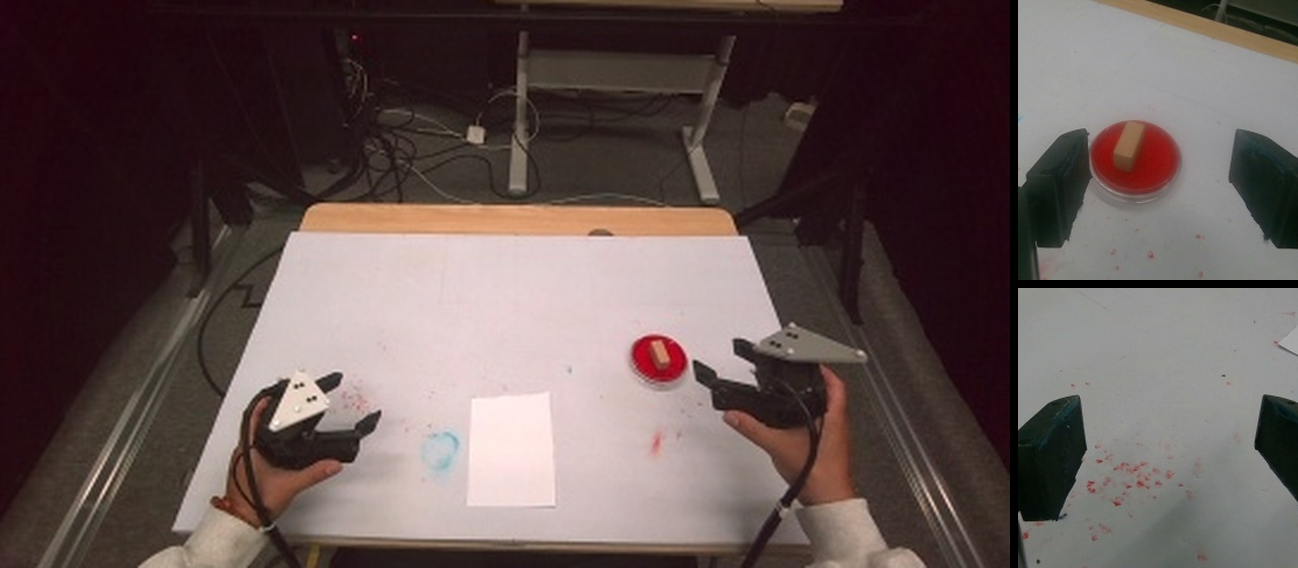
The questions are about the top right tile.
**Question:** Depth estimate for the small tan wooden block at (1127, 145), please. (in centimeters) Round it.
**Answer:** around 19 cm

